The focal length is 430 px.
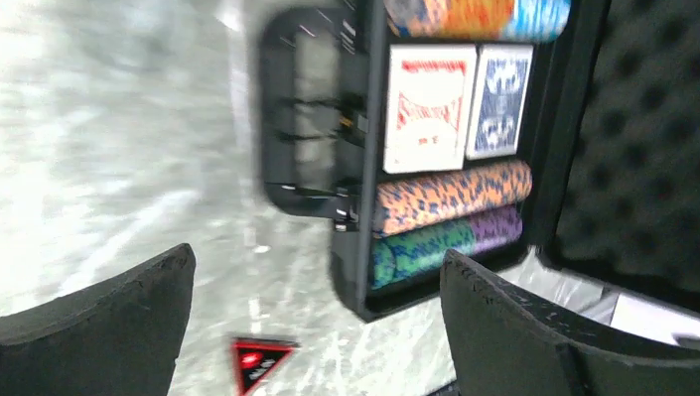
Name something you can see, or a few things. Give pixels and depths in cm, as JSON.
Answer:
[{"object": "worktop", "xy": [114, 162], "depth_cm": 24.7}, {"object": "open case", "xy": [359, 211], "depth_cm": 30.1}]

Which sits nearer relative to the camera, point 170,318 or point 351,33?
point 170,318

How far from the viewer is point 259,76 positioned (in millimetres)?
271

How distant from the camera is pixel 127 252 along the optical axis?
26.7 centimetres

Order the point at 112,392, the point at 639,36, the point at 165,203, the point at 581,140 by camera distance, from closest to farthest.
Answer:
the point at 112,392, the point at 165,203, the point at 639,36, the point at 581,140

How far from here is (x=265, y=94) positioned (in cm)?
27.0

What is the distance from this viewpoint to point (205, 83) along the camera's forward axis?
261 millimetres

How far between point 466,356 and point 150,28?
231mm

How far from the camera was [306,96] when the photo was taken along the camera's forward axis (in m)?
0.292

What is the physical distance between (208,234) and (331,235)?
103 mm

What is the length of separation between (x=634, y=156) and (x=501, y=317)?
36.7 centimetres

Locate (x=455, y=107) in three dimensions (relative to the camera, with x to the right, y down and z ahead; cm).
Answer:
(8.4, -7.2, 34.7)

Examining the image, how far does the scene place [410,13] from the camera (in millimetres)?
282

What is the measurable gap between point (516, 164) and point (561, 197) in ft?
0.196

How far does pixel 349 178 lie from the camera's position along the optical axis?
304 mm

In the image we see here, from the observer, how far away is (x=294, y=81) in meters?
0.271

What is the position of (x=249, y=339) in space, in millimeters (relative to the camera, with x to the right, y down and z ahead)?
(-82, 116, 344)

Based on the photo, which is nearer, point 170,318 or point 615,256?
point 170,318
